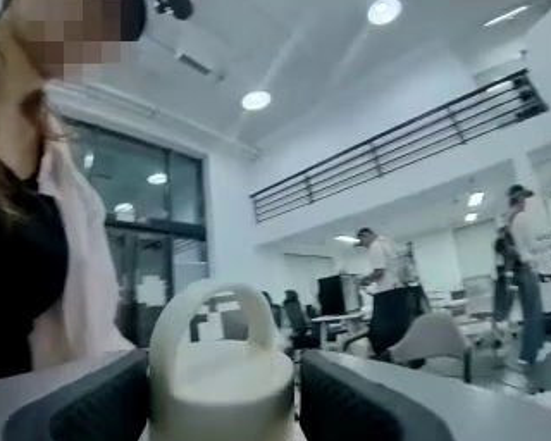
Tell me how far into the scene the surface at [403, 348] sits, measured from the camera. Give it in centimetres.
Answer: Close to 152.9 cm.
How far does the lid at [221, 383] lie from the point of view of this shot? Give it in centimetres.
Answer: Looks like 7.6 cm.
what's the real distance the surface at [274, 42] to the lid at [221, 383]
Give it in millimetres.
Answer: Roughly 5461 mm in a straight line.
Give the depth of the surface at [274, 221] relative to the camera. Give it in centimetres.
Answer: The surface at [274, 221] sits about 599.2 cm away.
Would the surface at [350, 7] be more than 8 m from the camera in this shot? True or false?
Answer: False.
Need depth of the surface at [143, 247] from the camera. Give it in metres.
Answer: 4.598 m from the camera.
